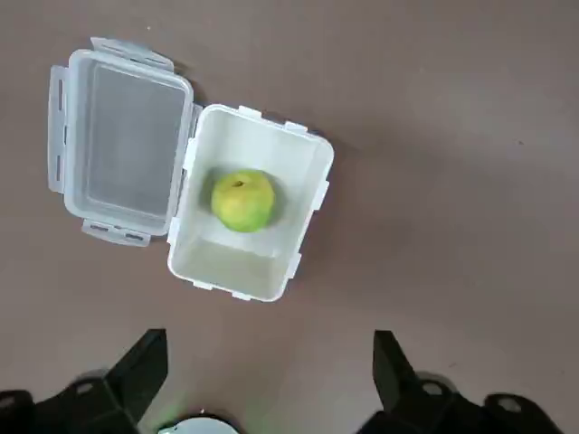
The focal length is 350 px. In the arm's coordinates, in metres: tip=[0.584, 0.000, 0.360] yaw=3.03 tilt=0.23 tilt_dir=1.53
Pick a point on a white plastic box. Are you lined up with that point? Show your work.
White plastic box: pixel (298, 173)
Going straight down, the gripper lands at: (285, 169)
Offset right in the picture ≈ 0.020 m
Offset up in the picture ≈ -0.005 m
Picture right, in the arm's axes = (cos(yaw), sin(yaw)) = (cos(3.03), sin(3.03)) = (-0.994, 0.111)
Picture up, in the arm's axes = (-sin(yaw), cos(yaw)) = (-0.111, -0.994)
Move = offset right · picture right + offset up · picture up = 0.020 · (-0.994, 0.111) + (-0.005) · (-0.111, -0.994) = (-0.019, 0.007) m
Goal = tip + move = (0.584, 0.000) + (-0.019, 0.007) = (0.565, 0.007) m
Distance to move = √((-0.019)² + 0.007²) = 0.02025 m
Lined up (within 0.02 m)? 0.02025 ≥ 0.02, so no
